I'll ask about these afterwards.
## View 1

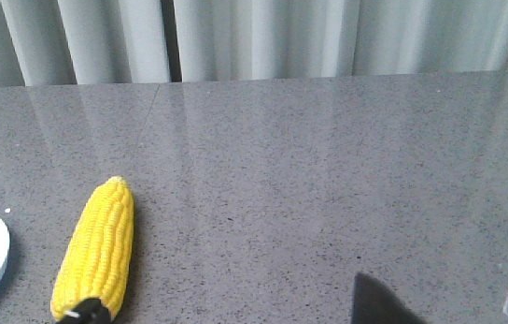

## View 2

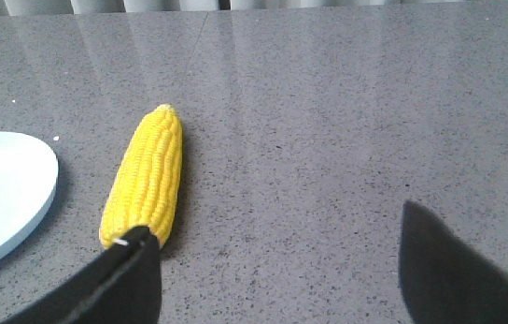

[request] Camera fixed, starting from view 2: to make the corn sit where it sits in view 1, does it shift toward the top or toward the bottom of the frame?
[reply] toward the bottom
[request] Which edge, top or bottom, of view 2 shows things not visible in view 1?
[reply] bottom
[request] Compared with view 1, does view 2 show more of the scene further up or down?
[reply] down
